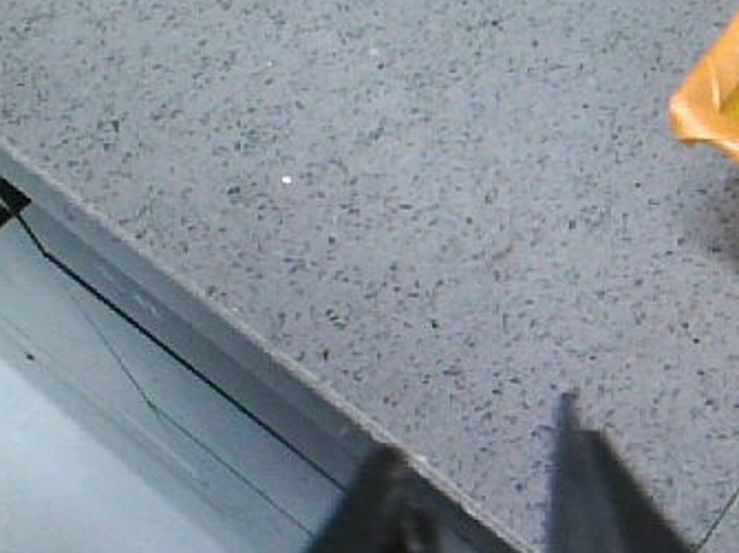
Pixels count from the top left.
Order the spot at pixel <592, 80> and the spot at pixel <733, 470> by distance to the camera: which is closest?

the spot at pixel <733, 470>

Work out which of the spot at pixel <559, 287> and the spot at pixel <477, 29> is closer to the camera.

the spot at pixel <559, 287>

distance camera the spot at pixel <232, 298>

35.2 cm

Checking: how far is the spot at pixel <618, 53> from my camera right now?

38.7 cm

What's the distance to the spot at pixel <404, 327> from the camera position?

34.1 cm

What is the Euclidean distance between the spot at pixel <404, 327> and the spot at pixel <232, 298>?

5.6 cm

